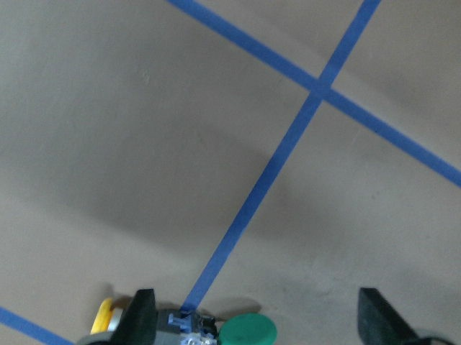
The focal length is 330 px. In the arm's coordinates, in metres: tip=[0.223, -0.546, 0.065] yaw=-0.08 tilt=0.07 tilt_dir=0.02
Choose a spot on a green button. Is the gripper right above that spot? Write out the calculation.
Green button: pixel (247, 328)
Spot straight below the gripper: (243, 247)
Offset right in the picture ≈ 0.000 m
Offset up in the picture ≈ -0.048 m
Picture right, in the arm's axes = (cos(yaw), sin(yaw)) = (cos(-0.08), sin(-0.08)) = (0.997, -0.080)
Picture up, in the arm's axes = (-sin(yaw), cos(yaw)) = (0.080, 0.997)
Move = offset right × picture right + offset up × picture up = 0.000 × (0.997, -0.080) + (-0.048) × (0.080, 0.997) = (-0.004, -0.048) m
Target = tip + move = (0.223, -0.546) + (-0.004, -0.048) = (0.219, -0.594) m
Distance to move = √((-0.004)² + (-0.048)²) = 0.048 m
Lined up (within 0.02 m)? 0.048 ≥ 0.02, so no
